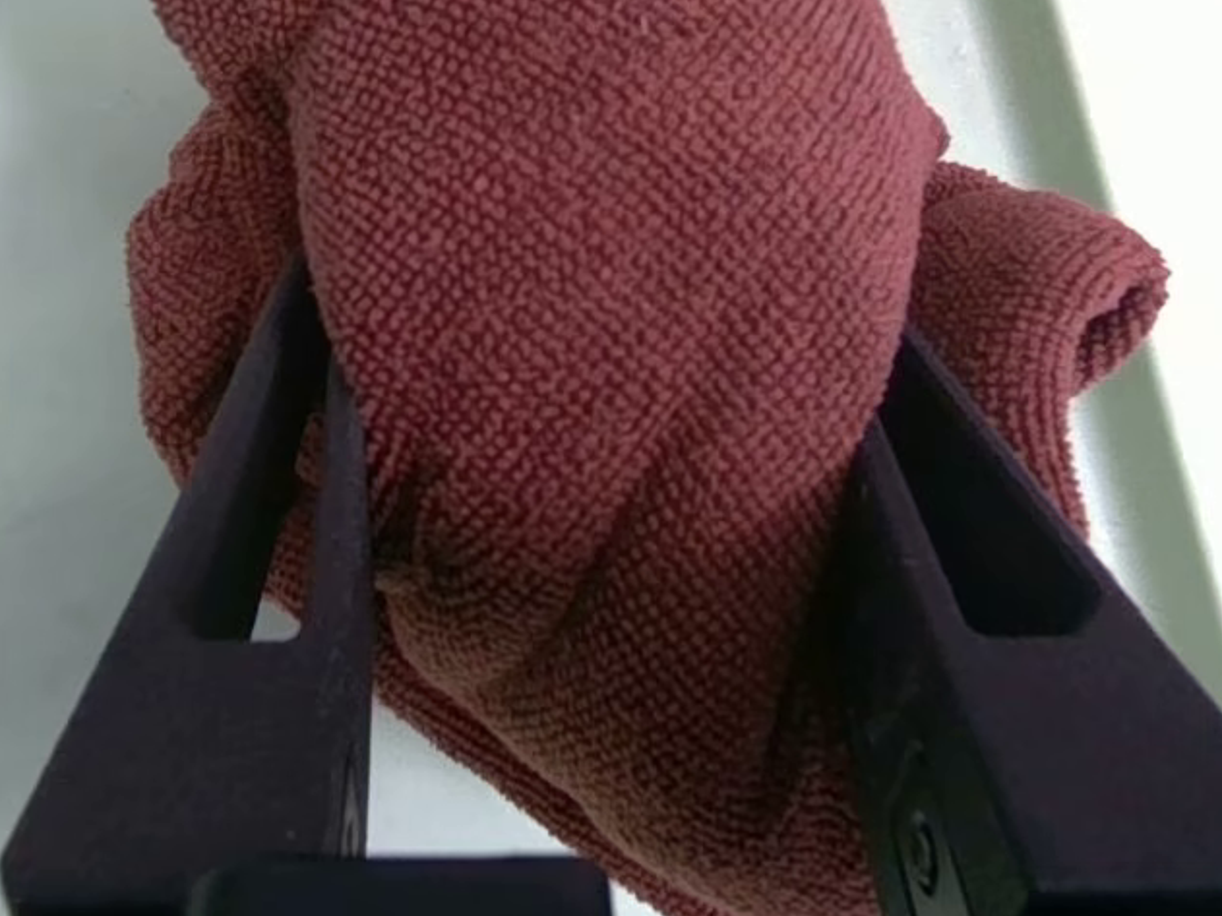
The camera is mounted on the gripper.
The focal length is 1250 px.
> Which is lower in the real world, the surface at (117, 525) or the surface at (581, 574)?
surface at (117, 525)
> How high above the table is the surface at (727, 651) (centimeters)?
8.4
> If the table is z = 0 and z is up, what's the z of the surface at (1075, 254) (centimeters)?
8.1
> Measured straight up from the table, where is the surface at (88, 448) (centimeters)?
0.0
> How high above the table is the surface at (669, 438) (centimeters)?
8.6
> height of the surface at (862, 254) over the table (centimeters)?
9.0
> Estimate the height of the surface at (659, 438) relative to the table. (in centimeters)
8.6
